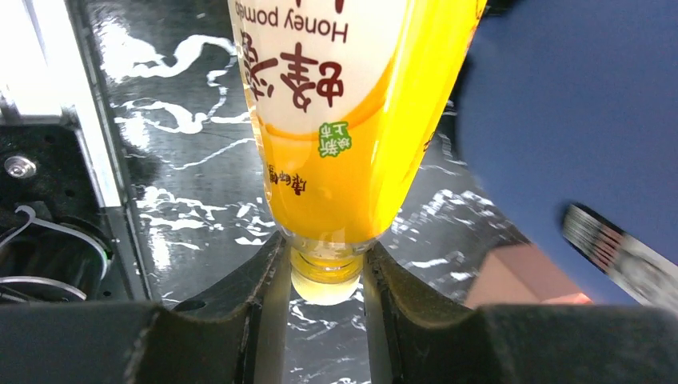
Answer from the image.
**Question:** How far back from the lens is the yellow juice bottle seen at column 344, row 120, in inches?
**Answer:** 2.9 inches

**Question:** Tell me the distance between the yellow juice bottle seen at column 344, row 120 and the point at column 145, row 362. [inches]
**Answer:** 2.2 inches

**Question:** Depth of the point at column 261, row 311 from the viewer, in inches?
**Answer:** 3.1 inches

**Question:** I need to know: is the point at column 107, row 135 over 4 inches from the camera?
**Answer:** Yes

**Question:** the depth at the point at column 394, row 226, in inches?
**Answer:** 14.1 inches

